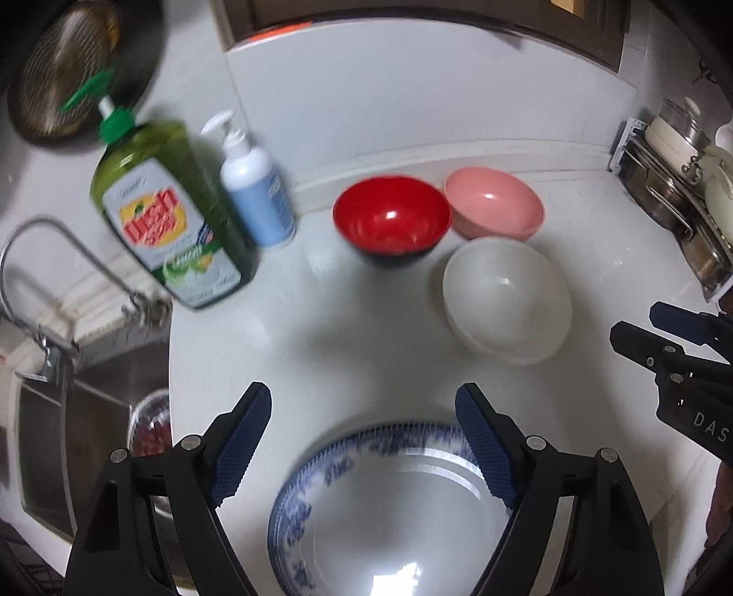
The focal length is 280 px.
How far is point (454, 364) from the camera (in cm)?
24.5
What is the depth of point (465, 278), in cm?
25.2
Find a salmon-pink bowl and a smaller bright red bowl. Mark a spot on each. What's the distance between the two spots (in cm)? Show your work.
Salmon-pink bowl: at (489, 201), depth ≈ 32.0 cm
Smaller bright red bowl: at (388, 216), depth ≈ 30.7 cm
Offset across the image ≈ 14.0 cm
Depth offset = 32.0 − 30.7 = 1.3 cm
Distance = √(offset across the image² + depth offset²) = √(14.0² + 1.3²) = 14.1 cm
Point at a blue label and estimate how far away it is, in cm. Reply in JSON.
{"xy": [263, 207], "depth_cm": 26.8}
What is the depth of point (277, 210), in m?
0.283
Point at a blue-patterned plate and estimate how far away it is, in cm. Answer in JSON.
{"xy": [393, 510], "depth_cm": 18.6}
